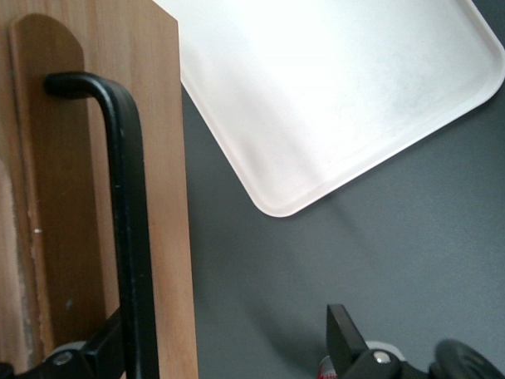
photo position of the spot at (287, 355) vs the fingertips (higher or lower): lower
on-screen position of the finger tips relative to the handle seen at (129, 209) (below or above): below
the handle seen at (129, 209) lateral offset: 3.2 centimetres left
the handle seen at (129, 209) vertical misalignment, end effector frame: 5.5 centimetres up
